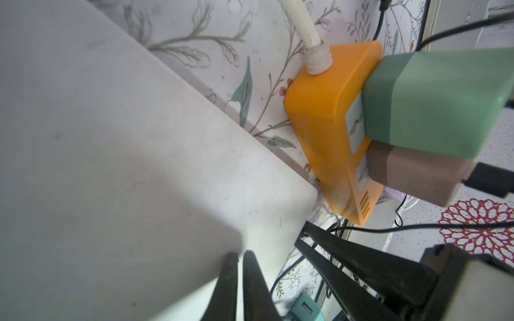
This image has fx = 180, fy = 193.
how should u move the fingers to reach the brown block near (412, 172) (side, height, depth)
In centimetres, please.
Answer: 10.3 cm to the right, then 3.2 cm up, then 3.2 cm forward
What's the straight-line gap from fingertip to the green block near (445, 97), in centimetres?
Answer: approx. 11.1 cm
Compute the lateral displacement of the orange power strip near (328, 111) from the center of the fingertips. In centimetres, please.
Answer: 4.0 cm to the right
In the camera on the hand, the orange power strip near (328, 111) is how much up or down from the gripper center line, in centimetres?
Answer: 6.8 cm up
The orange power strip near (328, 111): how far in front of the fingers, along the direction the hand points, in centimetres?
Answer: approx. 2.4 cm
